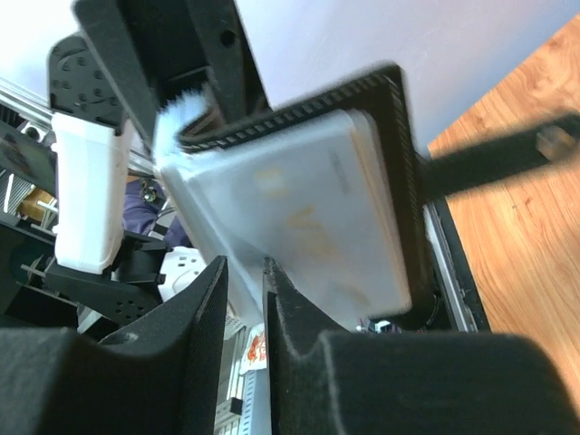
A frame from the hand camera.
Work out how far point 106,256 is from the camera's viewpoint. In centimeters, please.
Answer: About 39.4 cm.
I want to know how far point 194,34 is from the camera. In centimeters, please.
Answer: About 19.8 cm.
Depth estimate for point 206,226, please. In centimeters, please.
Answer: About 13.4 cm.
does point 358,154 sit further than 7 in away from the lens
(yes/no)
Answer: No.
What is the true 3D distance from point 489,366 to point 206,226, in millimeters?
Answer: About 111 mm.
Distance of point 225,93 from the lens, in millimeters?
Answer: About 181 mm.
